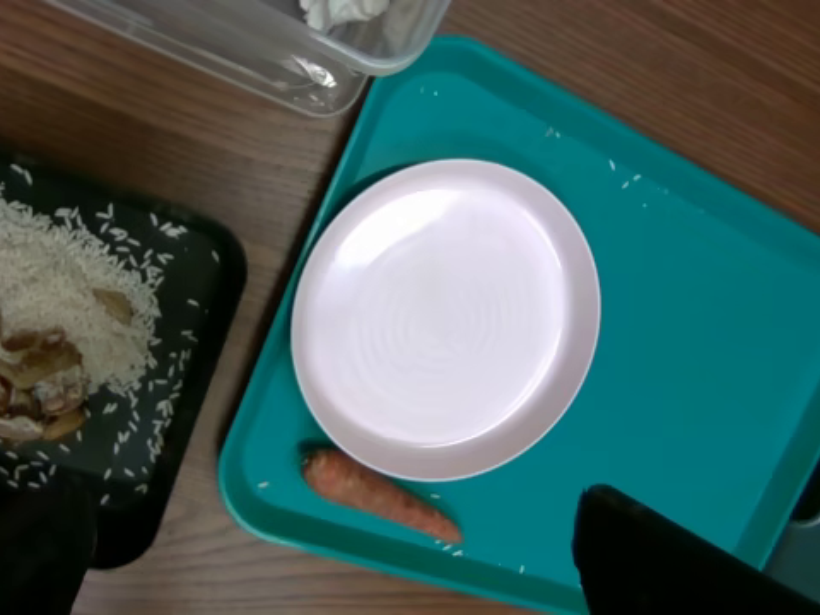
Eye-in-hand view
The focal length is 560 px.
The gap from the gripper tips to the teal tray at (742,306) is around 40 cm.
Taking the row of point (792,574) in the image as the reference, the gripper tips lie above it.
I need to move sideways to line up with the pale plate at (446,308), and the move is 7 cm right.
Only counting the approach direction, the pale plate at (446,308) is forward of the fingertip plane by 23 cm.
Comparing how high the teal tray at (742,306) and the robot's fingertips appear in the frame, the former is higher.
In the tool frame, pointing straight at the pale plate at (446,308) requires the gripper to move down.
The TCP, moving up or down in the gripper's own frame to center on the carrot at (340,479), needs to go 15 cm down.
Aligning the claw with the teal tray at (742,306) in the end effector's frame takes 28 cm right and 9 cm down.
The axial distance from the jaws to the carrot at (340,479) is 17 cm.
